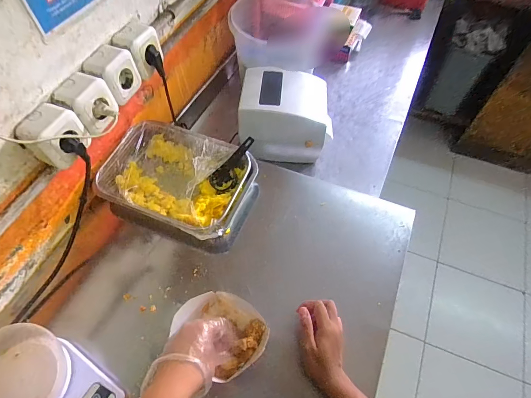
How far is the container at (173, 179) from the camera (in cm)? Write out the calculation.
Opposite edges: (111, 154), (249, 209)
Actual size ≈ 32.7 cm
Size in the image = √((249 − 111)² + (209 − 154)²) = 149 px
Focal length ≈ 320 px
Distance from the camera = focal length × actual size / size in the image = 320 × 32.7 / 149 = 70.2 cm
